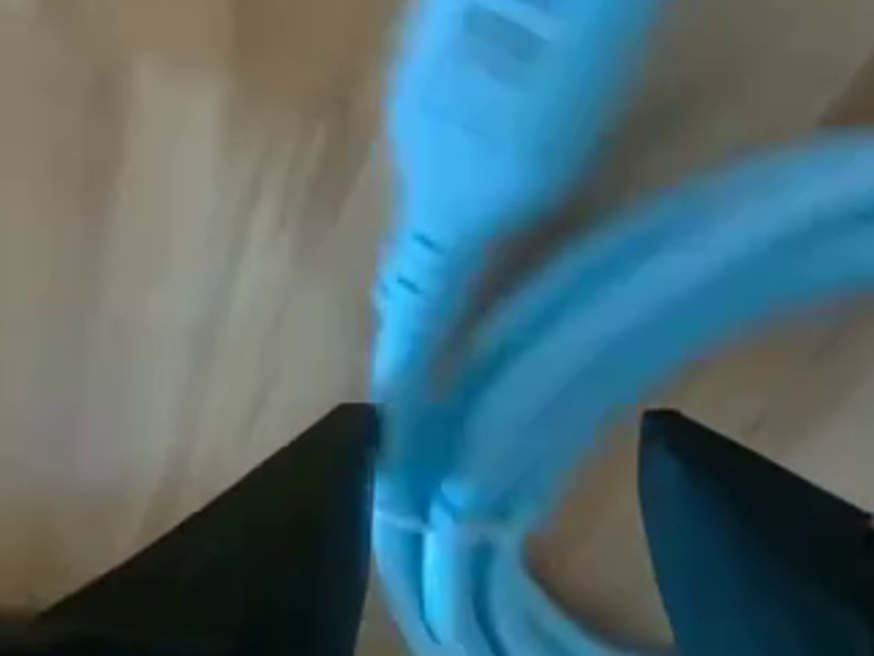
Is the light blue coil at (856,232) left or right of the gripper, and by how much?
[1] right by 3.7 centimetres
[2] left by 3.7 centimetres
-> 1
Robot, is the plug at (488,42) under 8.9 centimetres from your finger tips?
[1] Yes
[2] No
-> 1
